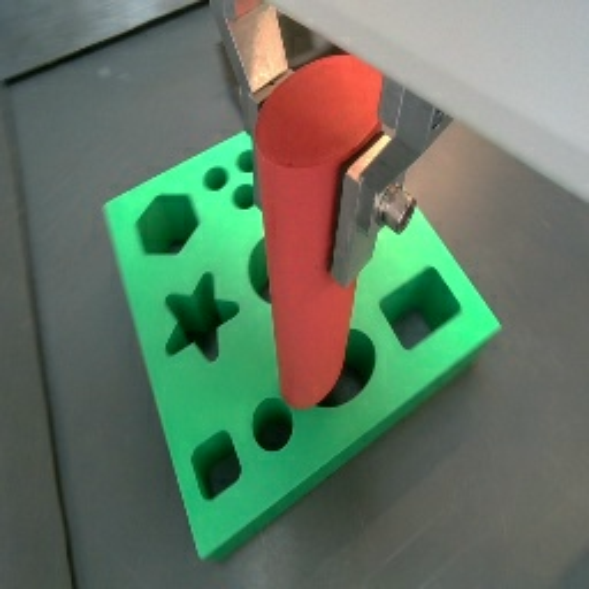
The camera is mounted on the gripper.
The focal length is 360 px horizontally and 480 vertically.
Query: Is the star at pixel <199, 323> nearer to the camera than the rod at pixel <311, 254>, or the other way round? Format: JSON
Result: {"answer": "rod"}
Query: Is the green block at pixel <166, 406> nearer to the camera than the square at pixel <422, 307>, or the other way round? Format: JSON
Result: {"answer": "green block"}
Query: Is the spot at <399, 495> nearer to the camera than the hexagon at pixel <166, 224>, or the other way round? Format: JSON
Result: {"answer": "spot at <399, 495>"}
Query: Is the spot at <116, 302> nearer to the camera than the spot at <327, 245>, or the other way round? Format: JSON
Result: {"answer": "spot at <327, 245>"}
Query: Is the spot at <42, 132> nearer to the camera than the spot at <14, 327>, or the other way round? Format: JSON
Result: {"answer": "spot at <14, 327>"}
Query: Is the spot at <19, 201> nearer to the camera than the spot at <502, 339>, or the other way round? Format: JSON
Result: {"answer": "spot at <502, 339>"}
